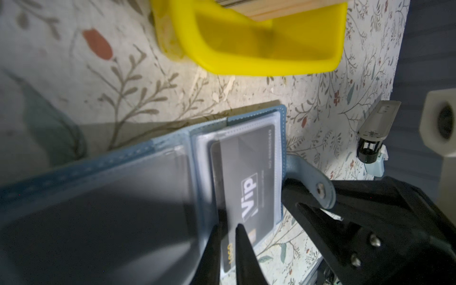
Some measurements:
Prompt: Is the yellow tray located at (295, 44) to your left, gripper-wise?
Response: nope

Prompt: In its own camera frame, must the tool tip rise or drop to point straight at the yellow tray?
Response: up

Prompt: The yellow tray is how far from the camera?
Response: 96 millimetres

